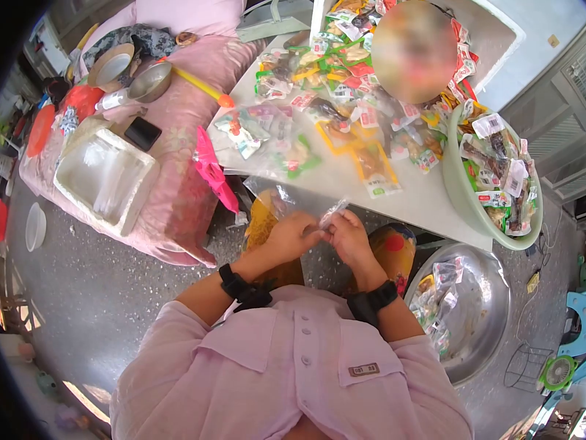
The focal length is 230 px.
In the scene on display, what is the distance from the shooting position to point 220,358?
8.26 inches

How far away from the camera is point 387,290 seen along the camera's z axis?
340mm

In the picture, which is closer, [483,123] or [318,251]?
[483,123]

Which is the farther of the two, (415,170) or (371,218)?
(371,218)

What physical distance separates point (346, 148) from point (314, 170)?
93 millimetres

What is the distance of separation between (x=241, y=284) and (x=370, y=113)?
45.9cm

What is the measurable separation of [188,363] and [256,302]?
18.8cm

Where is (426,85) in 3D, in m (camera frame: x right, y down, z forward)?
(0.376, -0.398, 0.482)

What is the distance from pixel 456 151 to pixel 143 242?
745 mm

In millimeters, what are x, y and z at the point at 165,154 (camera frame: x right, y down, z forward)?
(-348, -173, 516)

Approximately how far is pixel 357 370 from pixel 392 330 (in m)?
0.153

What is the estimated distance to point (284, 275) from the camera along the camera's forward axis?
0.460m

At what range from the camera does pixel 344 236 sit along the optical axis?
14.82 inches

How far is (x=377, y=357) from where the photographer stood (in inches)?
8.78

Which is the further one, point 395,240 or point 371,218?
point 371,218

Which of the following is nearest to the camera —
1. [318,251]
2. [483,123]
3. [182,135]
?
[483,123]

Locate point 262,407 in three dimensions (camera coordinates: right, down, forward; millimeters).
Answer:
(-34, 172, 152)

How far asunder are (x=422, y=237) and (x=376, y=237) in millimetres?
246

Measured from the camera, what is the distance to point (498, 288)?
695 mm

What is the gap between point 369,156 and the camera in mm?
462

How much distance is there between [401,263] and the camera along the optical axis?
44.6 centimetres

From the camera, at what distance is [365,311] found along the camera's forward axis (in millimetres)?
324

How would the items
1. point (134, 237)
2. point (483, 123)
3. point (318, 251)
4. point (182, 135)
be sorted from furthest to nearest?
point (318, 251) → point (182, 135) → point (134, 237) → point (483, 123)
